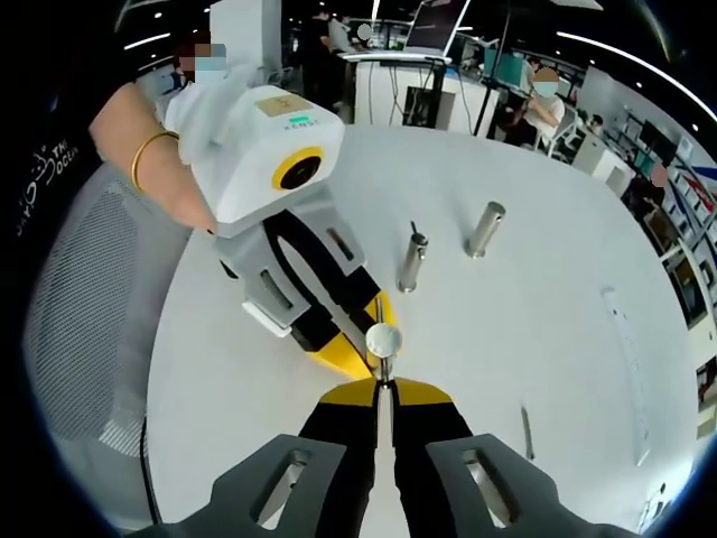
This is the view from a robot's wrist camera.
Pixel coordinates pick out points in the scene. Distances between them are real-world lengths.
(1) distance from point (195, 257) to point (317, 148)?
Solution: About 23.2 centimetres, straight-line.
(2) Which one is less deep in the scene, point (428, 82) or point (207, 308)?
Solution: Point (207, 308) is nearer the lens.
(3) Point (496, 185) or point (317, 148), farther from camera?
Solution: Point (496, 185) is the farther one.
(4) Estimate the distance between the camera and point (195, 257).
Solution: Looks like 22.4 centimetres.
